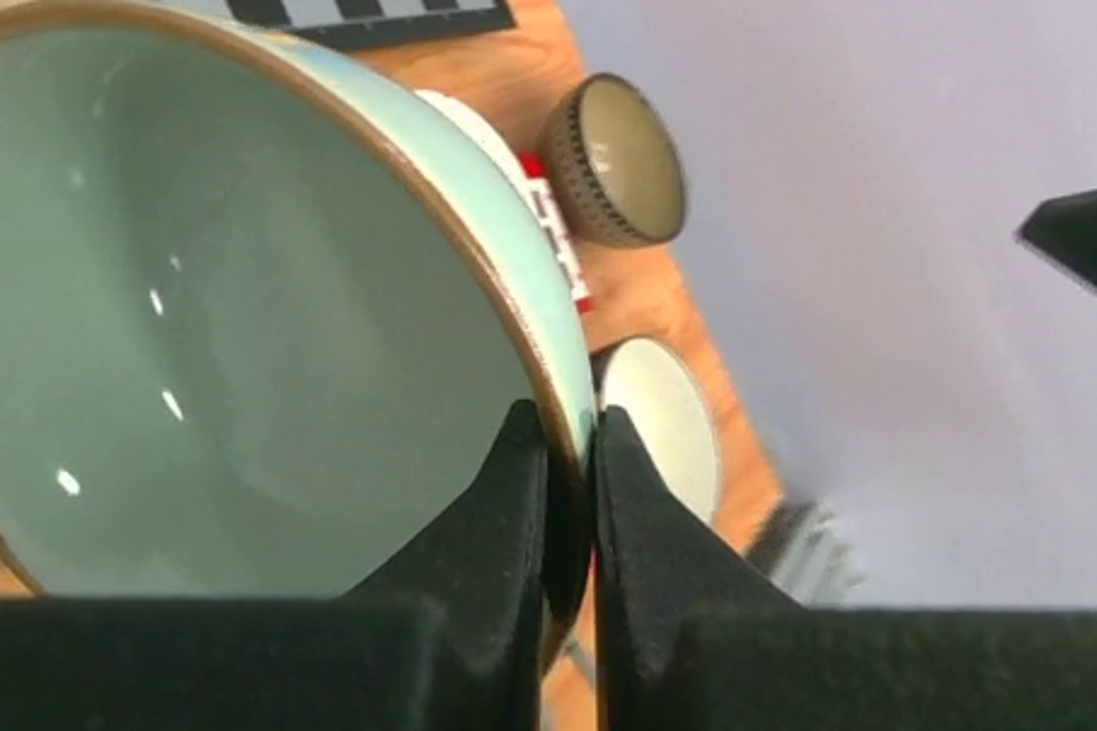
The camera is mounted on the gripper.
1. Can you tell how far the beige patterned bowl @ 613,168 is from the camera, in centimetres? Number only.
62.2
